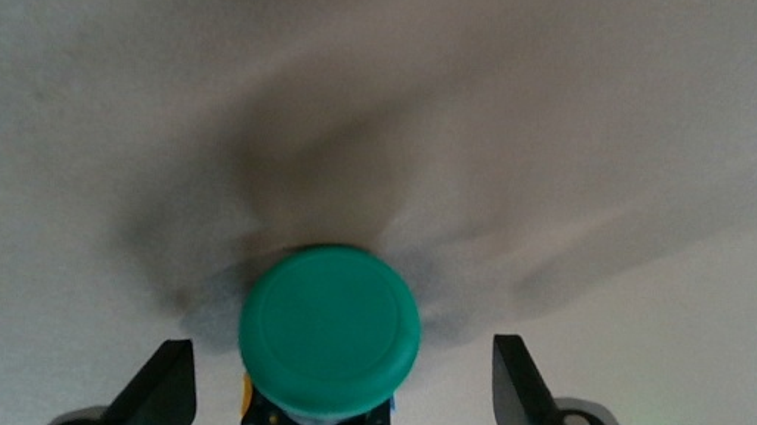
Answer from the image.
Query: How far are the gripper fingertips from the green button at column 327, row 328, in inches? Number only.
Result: 2.1
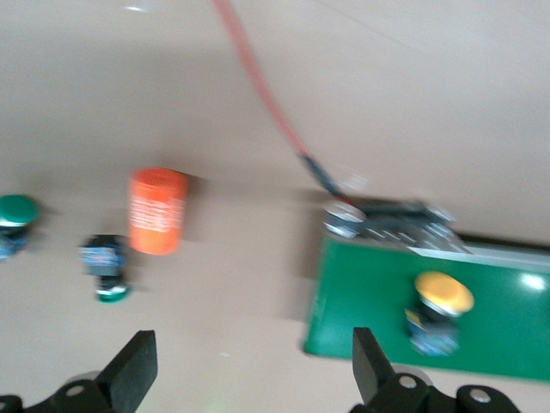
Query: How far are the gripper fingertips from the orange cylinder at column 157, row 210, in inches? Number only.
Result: 7.9
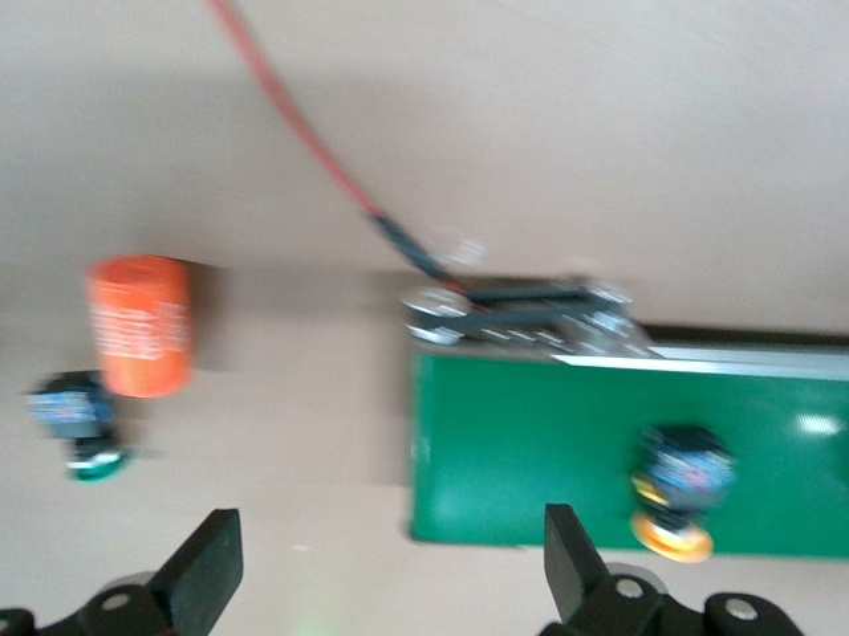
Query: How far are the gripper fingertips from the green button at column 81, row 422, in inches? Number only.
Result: 11.8
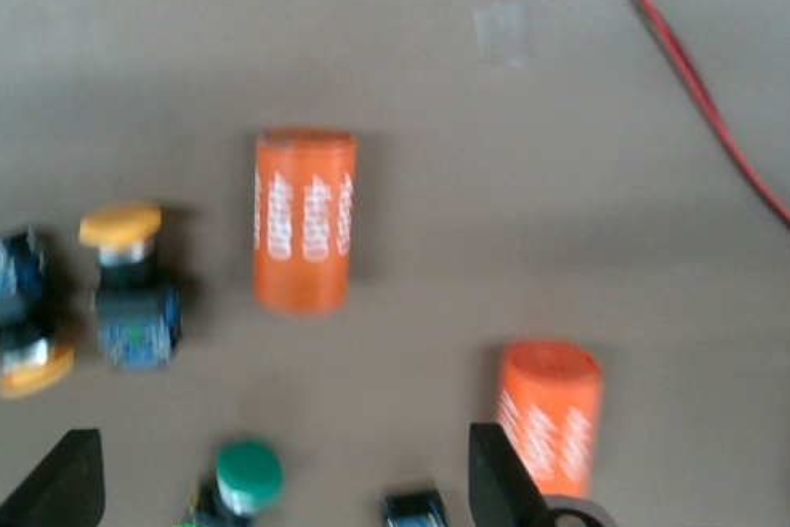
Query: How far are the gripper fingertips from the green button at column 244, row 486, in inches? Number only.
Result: 7.5
